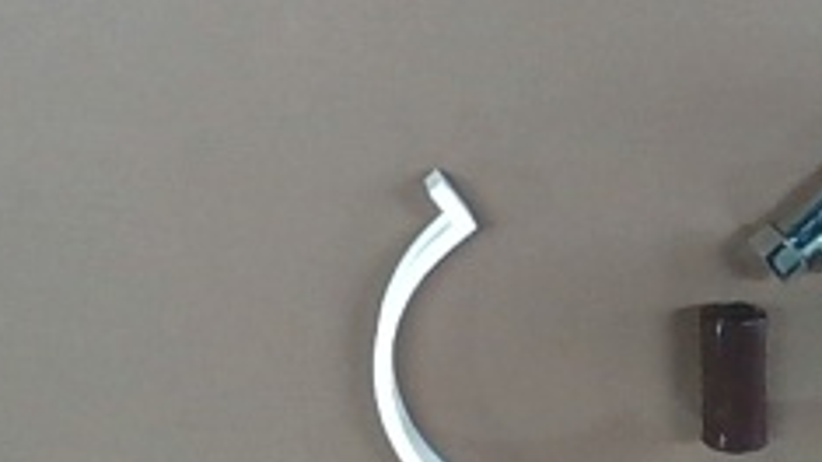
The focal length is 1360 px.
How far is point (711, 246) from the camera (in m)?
0.606
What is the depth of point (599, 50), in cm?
59.2
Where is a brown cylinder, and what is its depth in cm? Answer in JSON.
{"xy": [736, 327], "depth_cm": 58.6}
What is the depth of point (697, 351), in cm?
61.4
